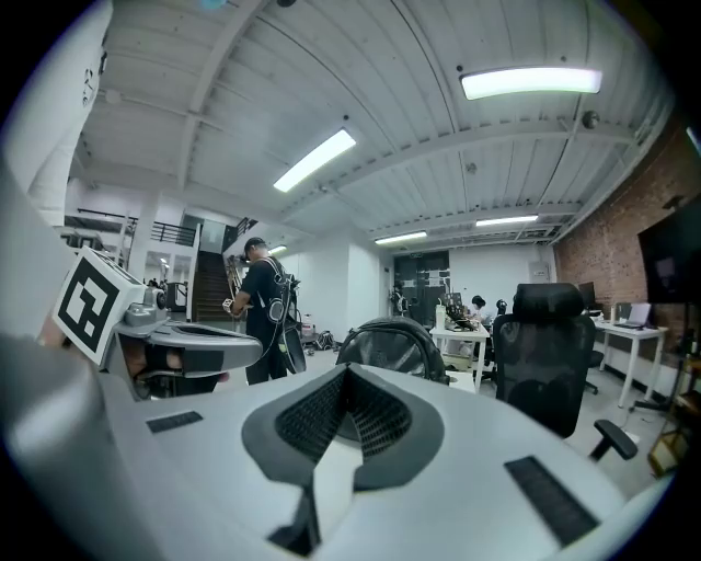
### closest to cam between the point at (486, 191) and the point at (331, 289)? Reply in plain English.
Pretty sure it's the point at (486, 191).

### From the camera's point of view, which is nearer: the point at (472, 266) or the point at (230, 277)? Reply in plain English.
The point at (472, 266) is the nearer one.

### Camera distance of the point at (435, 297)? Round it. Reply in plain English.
Around 14 feet.

